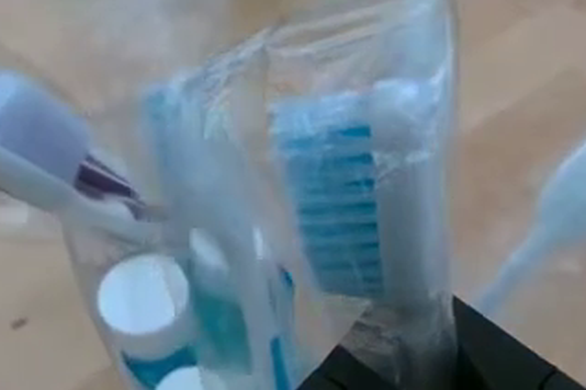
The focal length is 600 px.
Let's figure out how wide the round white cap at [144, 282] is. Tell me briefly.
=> Probably around 2.1 centimetres.
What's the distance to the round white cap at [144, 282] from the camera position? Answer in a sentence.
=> The depth is 15.1 centimetres.
